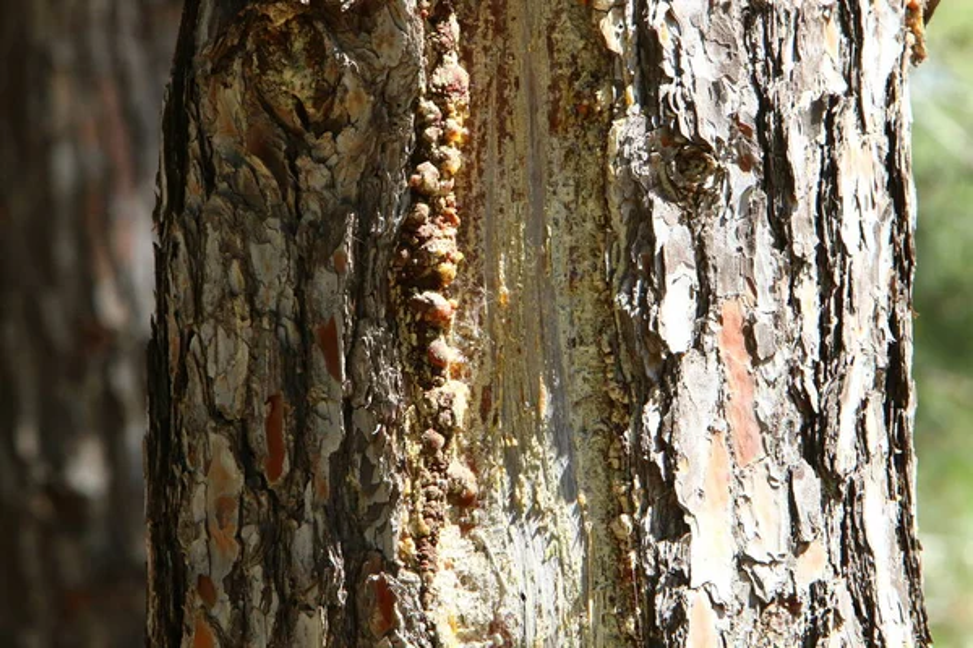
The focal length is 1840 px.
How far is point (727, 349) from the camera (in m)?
0.729
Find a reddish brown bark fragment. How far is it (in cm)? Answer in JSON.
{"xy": [740, 386], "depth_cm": 73.0}
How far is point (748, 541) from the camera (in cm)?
73.0
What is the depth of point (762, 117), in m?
0.733
